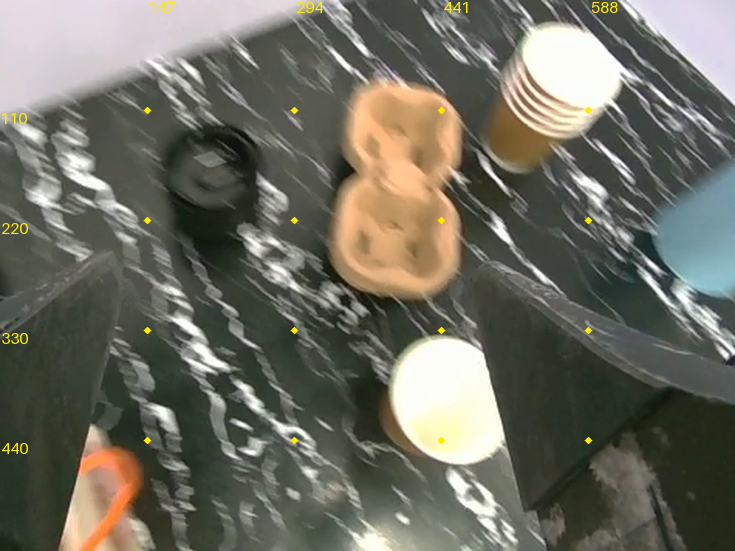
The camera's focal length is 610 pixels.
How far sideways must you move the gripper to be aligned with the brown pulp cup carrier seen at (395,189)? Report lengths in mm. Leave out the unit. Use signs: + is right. +81
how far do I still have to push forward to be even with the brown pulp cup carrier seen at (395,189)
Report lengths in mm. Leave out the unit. 283
